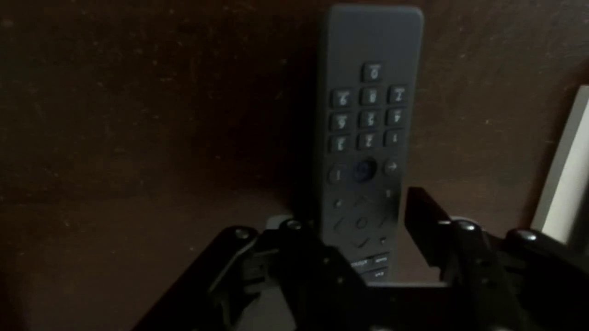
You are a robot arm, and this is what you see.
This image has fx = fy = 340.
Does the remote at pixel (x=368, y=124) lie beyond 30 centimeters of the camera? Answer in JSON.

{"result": false}

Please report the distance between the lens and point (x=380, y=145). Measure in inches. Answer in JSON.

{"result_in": 5.7}

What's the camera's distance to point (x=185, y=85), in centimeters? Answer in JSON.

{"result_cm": 14.8}

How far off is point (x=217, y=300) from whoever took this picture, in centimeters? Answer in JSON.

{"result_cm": 8.9}

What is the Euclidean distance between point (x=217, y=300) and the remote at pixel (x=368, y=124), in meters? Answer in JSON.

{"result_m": 0.089}

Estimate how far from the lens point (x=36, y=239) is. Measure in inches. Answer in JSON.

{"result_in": 6.1}

